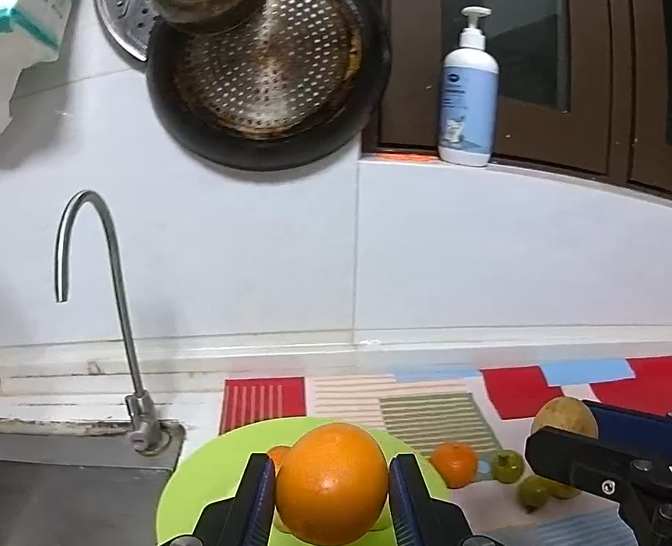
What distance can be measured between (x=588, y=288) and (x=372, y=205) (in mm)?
312

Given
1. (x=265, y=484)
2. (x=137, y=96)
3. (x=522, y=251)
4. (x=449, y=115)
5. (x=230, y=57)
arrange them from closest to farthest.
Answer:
(x=265, y=484) → (x=230, y=57) → (x=137, y=96) → (x=449, y=115) → (x=522, y=251)

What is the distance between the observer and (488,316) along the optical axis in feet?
1.645

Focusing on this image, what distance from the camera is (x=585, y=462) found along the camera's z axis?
0.372 ft

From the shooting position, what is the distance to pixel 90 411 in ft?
1.382

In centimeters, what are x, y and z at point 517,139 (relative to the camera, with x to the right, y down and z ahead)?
(23.0, -18.0, 51.0)

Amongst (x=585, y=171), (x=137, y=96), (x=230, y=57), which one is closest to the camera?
(x=230, y=57)

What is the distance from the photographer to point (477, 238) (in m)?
0.470

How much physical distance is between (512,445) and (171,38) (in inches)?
19.65

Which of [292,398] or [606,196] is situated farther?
[606,196]

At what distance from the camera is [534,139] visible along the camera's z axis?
1.680 feet

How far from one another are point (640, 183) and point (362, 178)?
45.1cm

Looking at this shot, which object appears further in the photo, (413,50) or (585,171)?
(585,171)

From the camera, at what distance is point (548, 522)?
27.7cm

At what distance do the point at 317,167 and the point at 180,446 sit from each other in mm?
309

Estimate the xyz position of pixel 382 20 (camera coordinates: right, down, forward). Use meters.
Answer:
(0.045, -0.254, 0.381)

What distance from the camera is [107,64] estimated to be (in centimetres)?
36.7

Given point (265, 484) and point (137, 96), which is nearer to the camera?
point (265, 484)

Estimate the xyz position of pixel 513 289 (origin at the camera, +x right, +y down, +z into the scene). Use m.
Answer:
(0.212, 0.015, 0.494)

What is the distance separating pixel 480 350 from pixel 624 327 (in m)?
0.253

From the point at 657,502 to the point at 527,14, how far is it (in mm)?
590

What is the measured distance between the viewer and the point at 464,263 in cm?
47.7

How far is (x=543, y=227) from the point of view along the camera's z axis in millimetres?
474
